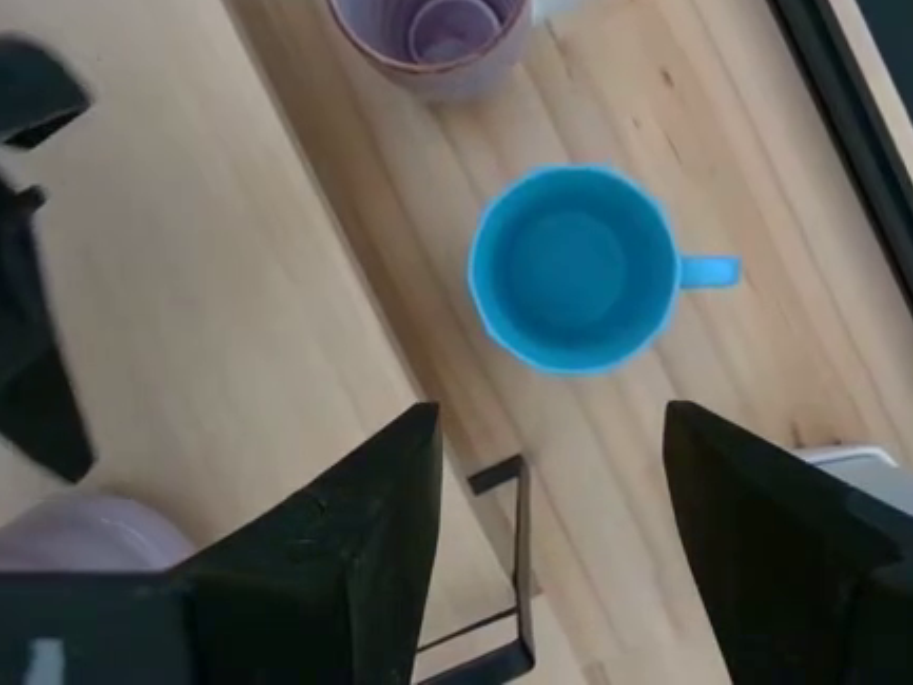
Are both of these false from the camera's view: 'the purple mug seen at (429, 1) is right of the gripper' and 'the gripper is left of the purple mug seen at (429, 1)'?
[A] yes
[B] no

[A] yes

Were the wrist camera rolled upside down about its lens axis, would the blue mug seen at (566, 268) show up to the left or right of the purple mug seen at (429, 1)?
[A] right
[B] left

[B] left

